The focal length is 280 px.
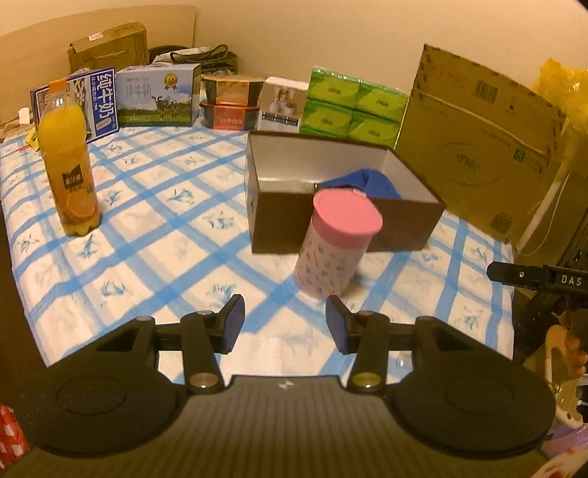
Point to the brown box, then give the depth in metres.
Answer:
(271, 217), 0.380 metres

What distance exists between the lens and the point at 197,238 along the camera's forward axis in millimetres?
429

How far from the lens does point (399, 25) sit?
83.4 centimetres

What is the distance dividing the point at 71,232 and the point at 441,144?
799mm

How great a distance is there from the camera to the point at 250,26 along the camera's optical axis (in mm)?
1174

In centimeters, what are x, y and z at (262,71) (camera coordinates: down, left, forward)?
(-90.7, 16.3, 130.2)

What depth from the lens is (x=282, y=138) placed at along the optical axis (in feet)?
1.778

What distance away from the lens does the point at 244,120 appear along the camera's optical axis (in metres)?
0.787

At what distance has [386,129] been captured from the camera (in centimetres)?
64.7

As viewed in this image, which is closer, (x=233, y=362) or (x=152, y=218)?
(x=233, y=362)

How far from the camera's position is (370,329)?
88mm

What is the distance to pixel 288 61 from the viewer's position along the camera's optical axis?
3.941 ft

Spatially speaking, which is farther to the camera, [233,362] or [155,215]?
[155,215]

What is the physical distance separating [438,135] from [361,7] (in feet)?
2.673

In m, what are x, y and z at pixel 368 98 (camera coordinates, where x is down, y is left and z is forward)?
(-0.351, -0.188, 0.614)

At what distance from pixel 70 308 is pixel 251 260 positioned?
283mm

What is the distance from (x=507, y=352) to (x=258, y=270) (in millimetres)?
444

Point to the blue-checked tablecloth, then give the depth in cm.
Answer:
(163,235), 41.7 cm

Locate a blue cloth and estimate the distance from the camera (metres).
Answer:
[374, 183], 0.553 metres

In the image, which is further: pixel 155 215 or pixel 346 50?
pixel 346 50

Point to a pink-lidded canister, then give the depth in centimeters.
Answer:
(336,244), 31.8 centimeters
